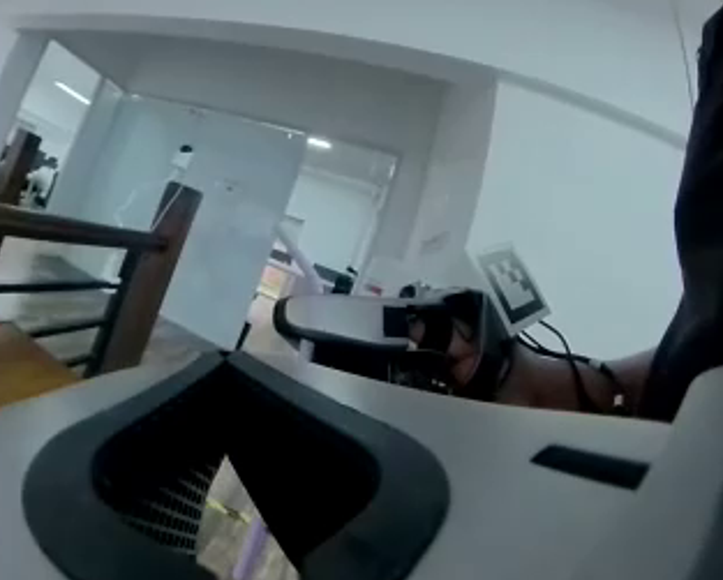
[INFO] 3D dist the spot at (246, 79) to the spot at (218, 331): 9.2 feet
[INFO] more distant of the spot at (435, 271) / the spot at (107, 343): The spot at (435, 271)
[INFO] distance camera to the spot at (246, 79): 10.5 feet
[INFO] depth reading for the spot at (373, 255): 11.3 feet
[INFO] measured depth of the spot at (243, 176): 11.2 feet
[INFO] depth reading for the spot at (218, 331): 11.7 feet
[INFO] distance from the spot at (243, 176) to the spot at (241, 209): 1.2 feet
